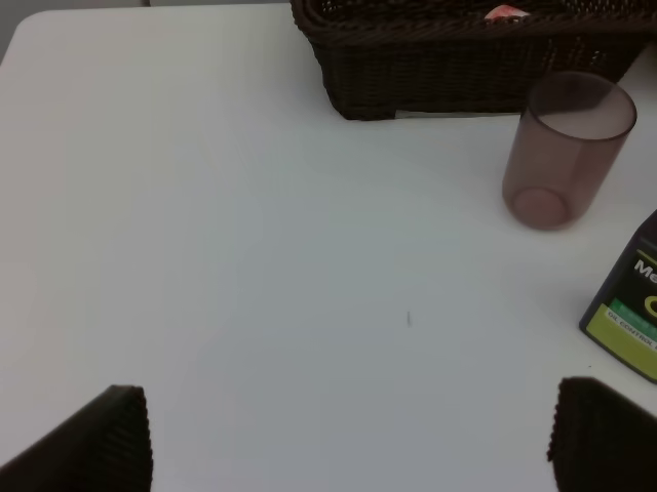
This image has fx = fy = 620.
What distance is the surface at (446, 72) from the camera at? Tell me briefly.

I'd say 20.2 inches.

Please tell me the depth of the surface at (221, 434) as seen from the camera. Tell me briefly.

14.8 inches, roughly.

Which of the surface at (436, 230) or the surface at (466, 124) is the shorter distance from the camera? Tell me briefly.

Pretty sure it's the surface at (436, 230).

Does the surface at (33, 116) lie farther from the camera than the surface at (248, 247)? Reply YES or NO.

YES

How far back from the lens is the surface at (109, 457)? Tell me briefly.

About 3.8 inches from the camera.

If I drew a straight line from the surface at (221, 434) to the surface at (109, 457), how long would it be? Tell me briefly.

It comes to 11.6 inches.

